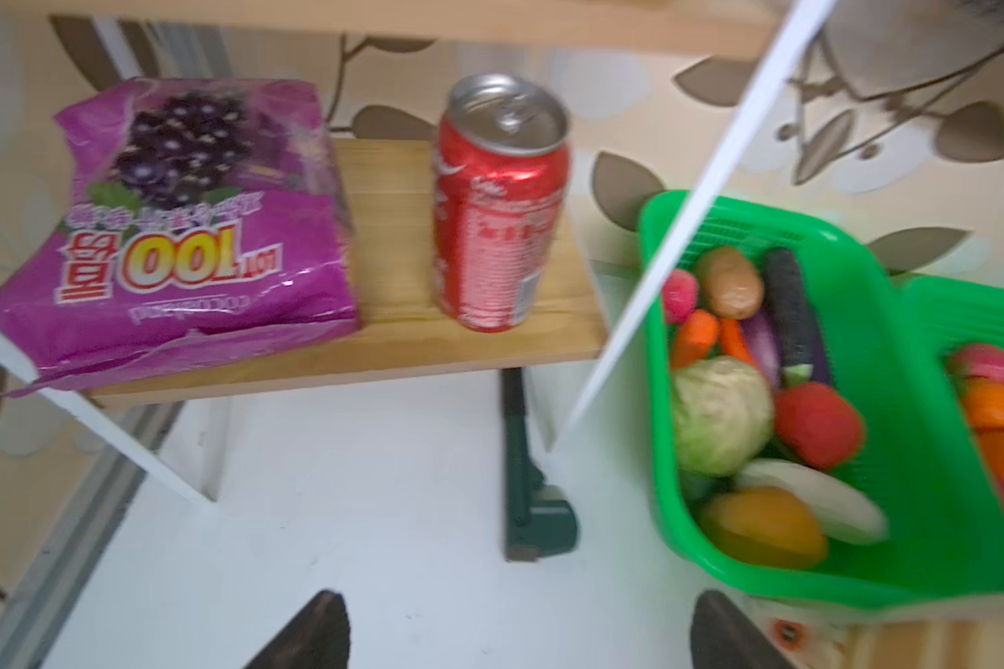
In the real world, how wide is the upright red can at column 501, row 202?
Answer: 58 mm.
Which of the shelf rack at column 395, row 251 or the upright red can at column 501, row 202 is the shorter distance from the camera?
Answer: The upright red can.
